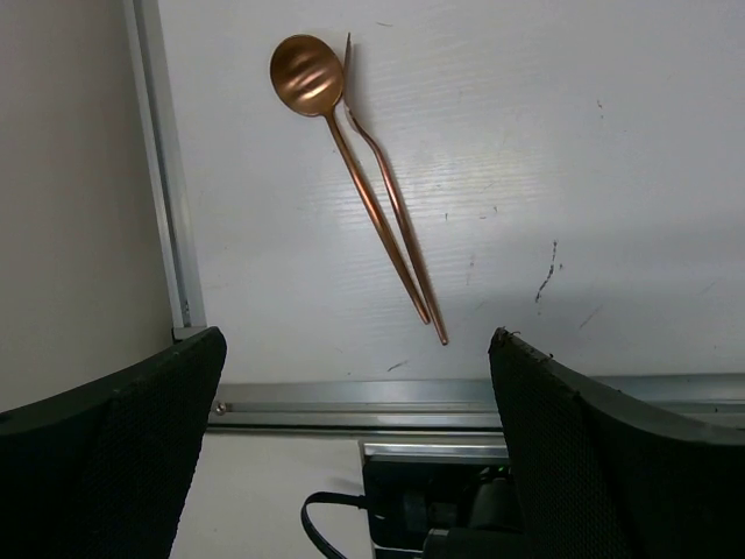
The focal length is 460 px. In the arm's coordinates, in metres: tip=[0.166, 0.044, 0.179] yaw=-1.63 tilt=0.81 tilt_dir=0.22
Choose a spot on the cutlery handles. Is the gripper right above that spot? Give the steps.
Cutlery handles: at (410, 287)
Spot straight below the gripper: (435, 282)
Gap right in the picture ≈ -0.017 m
Gap up in the picture ≈ -0.003 m
Picture right, in the arm's axes = (cos(yaw), sin(yaw)) = (cos(-1.63), sin(-1.63)) = (-0.059, -0.998)
Picture up, in the arm's axes = (-sin(yaw), cos(yaw)) = (0.998, -0.059)
Move = gap right × picture right + gap up × picture up = -0.017 × (-0.059, -0.998) + (-0.003) × (0.998, -0.059) = (-0.002, 0.017) m
New position = tip + move = (0.166, 0.044) + (-0.002, 0.017) = (0.164, 0.061) m
Distance to move = √((-0.002)² + 0.017²) = 0.017 m
Lined up (within 0.02 m)? 0.017 < 0.02, so yes
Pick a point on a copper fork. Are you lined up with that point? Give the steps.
Copper fork: at (402, 221)
Spot straight below the gripper: (435, 282)
Gap right in the picture ≈ -0.024 m
Gap up in the picture ≈ 0.042 m
Picture right, in the arm's axes = (cos(yaw), sin(yaw)) = (cos(-1.63), sin(-1.63)) = (-0.059, -0.998)
Picture up, in the arm's axes = (-sin(yaw), cos(yaw)) = (0.998, -0.059)
Move = gap right × picture right + gap up × picture up = -0.024 × (-0.059, -0.998) + 0.042 × (0.998, -0.059) = (0.043, 0.021) m
New position = tip + move = (0.166, 0.044) + (0.043, 0.021) = (0.209, 0.065) m
Distance to move = √(0.043² + 0.021²) = 0.048 m
Lined up (within 0.02 m)? 0.048 ≥ 0.02, so no
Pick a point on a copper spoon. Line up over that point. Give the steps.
Copper spoon: at (307, 77)
Spot straight below the gripper: (435, 282)
Gap right in the picture ≈ -0.084 m
Gap up in the picture ≈ 0.135 m
Picture right, in the arm's axes = (cos(yaw), sin(yaw)) = (cos(-1.63), sin(-1.63)) = (-0.059, -0.998)
Picture up, in the arm's axes = (-sin(yaw), cos(yaw)) = (0.998, -0.059)
Move = gap right × picture right + gap up × picture up = -0.084 × (-0.059, -0.998) + 0.135 × (0.998, -0.059) = (0.140, 0.076) m
New position = tip + move = (0.166, 0.044) + (0.140, 0.076) = (0.306, 0.120) m
Distance to move = √(0.140² + 0.076²) = 0.159 m
Already lined up (within 0.02 m)? 0.159 ≥ 0.02, so no
